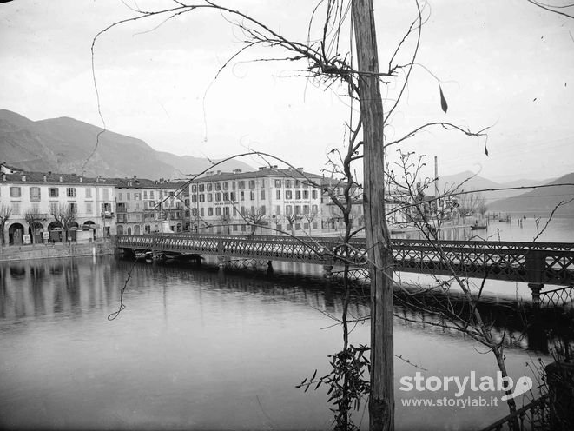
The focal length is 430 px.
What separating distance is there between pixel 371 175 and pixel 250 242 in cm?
2606

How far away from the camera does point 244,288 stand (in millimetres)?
23532

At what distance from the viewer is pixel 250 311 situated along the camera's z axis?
1796cm

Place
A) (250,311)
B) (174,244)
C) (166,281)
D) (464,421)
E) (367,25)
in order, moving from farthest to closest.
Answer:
(174,244) > (166,281) > (250,311) > (464,421) > (367,25)

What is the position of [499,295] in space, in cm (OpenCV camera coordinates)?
(929, 347, 1882)

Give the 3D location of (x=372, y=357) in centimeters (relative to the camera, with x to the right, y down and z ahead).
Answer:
(40, 67, 203)

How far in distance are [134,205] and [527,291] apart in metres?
48.7

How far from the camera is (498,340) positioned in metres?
13.2

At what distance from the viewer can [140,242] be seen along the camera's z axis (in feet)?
128

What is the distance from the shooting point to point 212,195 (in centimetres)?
5760

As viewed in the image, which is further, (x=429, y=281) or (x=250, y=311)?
(x=429, y=281)

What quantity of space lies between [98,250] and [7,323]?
2652cm

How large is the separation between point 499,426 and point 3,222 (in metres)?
46.2

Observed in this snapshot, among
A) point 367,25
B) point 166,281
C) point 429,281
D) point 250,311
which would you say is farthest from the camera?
point 166,281

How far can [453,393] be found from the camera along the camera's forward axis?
10.0 m

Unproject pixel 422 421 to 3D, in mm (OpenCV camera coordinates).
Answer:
(2574, 3905, 8180)

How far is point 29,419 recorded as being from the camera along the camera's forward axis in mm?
8764

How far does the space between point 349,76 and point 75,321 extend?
17.9 m

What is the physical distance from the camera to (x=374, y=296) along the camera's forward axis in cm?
203

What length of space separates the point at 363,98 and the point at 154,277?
92.3 feet

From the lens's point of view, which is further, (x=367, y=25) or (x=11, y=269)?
(x=11, y=269)

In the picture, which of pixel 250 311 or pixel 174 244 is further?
pixel 174 244

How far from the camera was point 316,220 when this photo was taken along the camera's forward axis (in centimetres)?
5556
